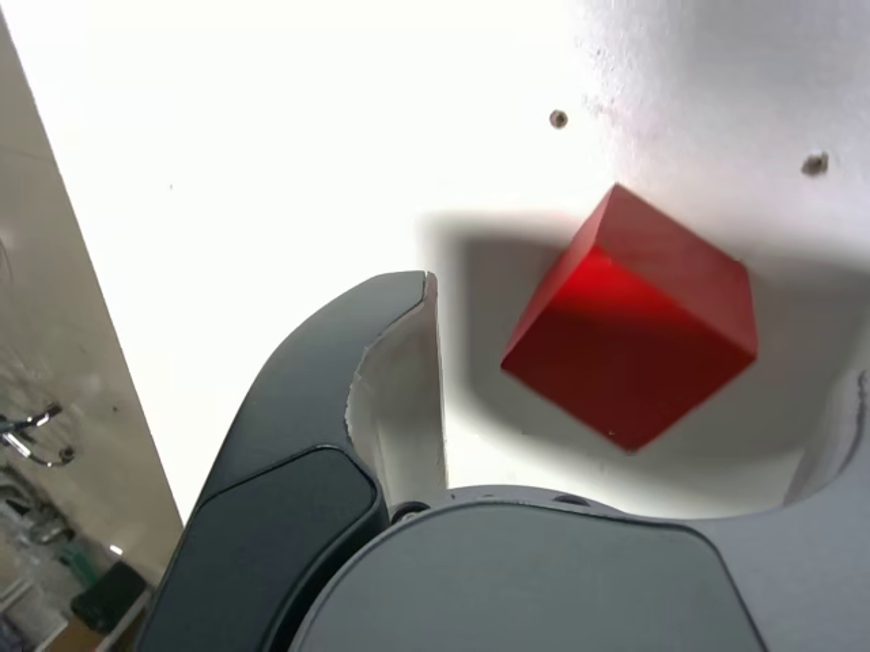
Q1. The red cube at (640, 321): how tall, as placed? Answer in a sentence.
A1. It's 4.3 centimetres tall.

